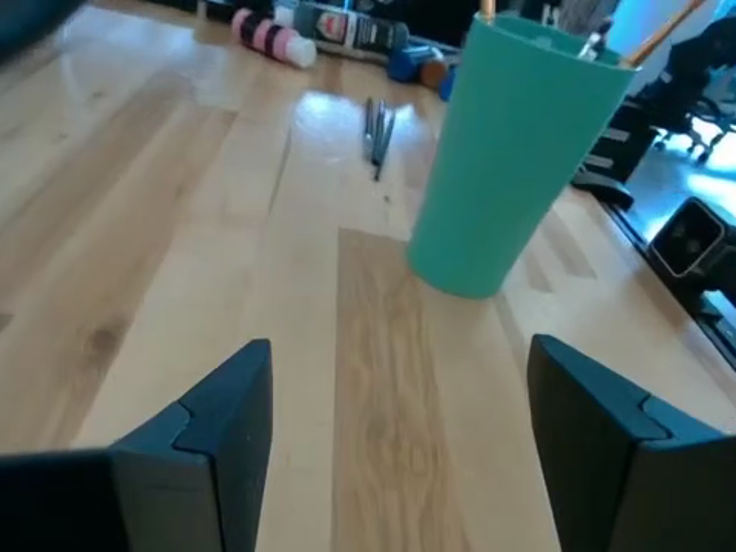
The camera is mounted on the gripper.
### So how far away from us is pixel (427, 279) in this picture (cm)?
28.1 cm

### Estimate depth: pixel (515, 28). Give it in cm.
25.1 cm

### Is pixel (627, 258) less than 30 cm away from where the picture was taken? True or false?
False

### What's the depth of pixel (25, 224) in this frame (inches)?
9.1 in

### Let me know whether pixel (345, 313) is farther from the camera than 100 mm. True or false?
True

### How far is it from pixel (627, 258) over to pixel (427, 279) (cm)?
18.0 cm

